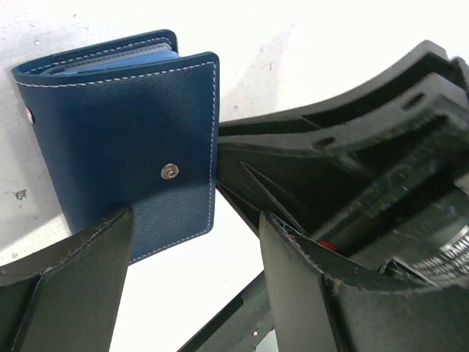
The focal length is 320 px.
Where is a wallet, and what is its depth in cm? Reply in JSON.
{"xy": [119, 98], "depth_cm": 11.8}
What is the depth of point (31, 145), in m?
0.130
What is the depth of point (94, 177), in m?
0.131
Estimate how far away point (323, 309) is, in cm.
6.7
